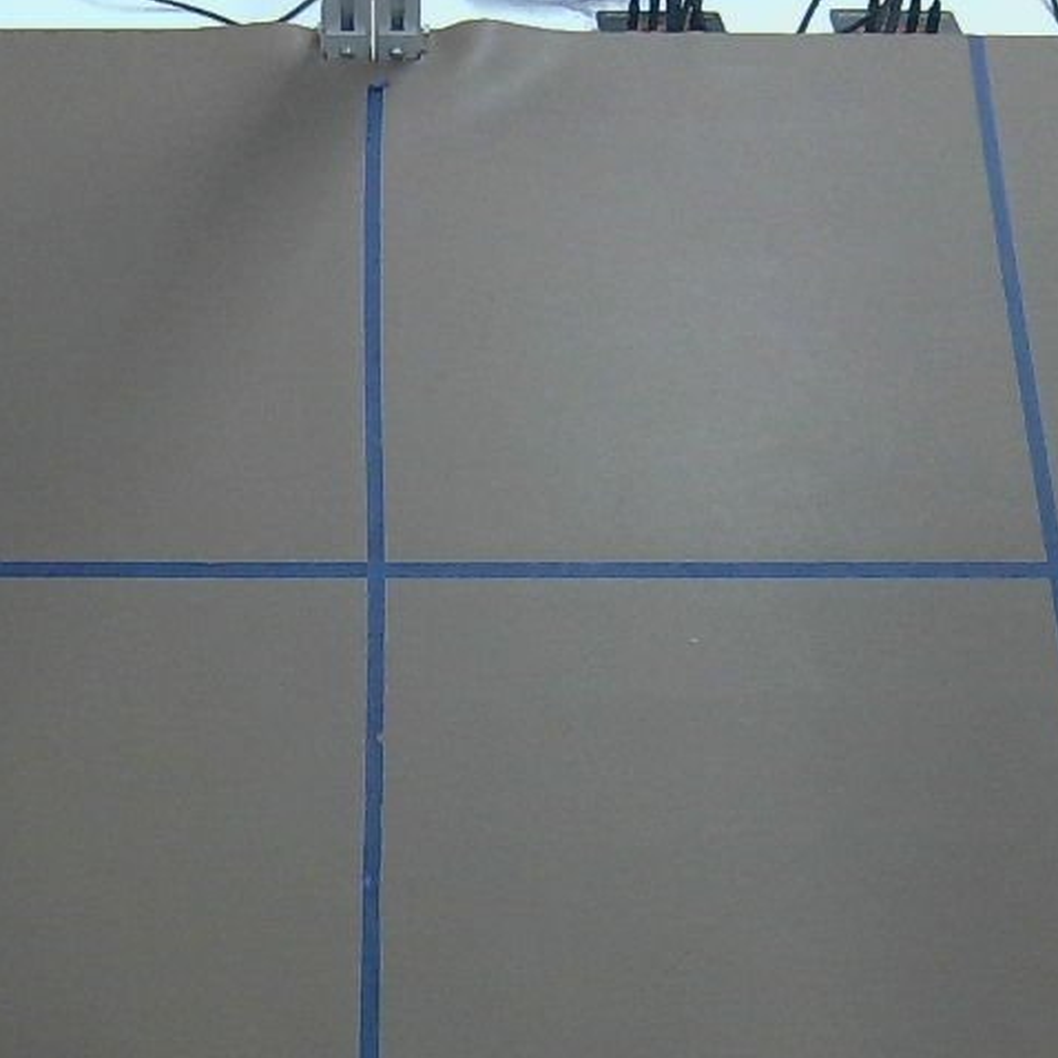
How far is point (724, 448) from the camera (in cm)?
93.2
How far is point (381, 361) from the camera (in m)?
0.950
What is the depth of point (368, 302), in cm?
97.1
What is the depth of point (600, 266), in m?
0.979
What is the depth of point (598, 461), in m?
0.930
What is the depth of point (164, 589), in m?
0.897
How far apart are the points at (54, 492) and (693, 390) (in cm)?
39.5
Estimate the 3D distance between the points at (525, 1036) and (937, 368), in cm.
49.7
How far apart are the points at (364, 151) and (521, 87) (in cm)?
11.7
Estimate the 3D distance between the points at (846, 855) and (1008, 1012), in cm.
11.7
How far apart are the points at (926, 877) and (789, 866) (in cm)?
7.5
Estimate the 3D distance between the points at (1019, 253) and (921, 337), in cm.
8.9
